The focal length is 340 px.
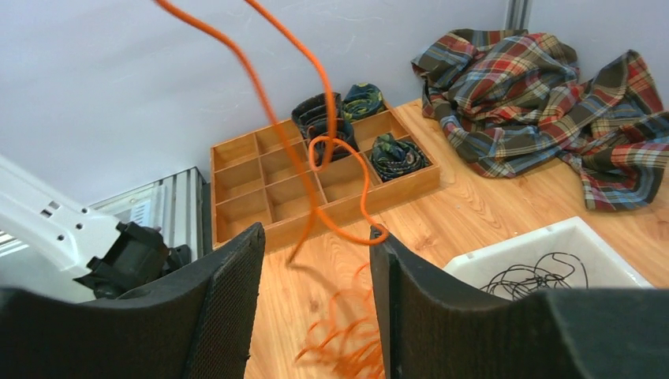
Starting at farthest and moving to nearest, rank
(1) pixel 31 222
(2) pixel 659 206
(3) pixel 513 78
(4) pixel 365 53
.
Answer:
(4) pixel 365 53 > (3) pixel 513 78 > (2) pixel 659 206 > (1) pixel 31 222

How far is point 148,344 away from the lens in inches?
2.13

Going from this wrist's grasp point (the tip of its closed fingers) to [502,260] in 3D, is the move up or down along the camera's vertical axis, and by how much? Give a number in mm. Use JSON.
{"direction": "down", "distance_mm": 58}

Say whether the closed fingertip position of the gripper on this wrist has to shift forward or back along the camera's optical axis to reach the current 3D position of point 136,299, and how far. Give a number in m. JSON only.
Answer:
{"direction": "back", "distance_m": 0.083}

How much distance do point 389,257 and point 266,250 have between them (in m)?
0.42

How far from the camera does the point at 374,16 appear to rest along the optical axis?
61.9 centimetres

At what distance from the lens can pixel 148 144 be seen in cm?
64.5

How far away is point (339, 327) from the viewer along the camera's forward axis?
40.8 centimetres

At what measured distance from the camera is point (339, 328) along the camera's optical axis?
1.340ft

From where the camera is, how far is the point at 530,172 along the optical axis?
51.0 centimetres

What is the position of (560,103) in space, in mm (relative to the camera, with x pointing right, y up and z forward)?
(349, 128, 511)

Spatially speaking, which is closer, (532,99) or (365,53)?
(532,99)

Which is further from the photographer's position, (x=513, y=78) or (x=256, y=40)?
(x=256, y=40)

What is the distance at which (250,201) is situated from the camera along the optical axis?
0.55m

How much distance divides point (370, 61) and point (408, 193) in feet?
1.01

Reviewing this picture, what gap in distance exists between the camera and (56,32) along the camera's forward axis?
0.49 meters

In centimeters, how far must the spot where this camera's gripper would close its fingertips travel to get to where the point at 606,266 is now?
33.0

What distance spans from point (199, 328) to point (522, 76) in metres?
0.61

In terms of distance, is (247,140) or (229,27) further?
(247,140)

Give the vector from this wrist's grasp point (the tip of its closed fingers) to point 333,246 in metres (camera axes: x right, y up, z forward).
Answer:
(0.009, -0.066, 0.345)

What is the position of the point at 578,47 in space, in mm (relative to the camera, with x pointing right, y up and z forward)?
(446, 252, 606)

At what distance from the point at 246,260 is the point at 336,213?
38.8 cm

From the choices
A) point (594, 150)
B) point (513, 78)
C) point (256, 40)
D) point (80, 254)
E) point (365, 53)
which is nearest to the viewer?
point (80, 254)

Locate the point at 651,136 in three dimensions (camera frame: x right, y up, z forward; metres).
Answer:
(0.436, 0.070, 0.458)

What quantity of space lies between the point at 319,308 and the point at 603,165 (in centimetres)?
42.8

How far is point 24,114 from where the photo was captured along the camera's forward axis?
54.9 cm

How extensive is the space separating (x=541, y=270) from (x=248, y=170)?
1.520 ft
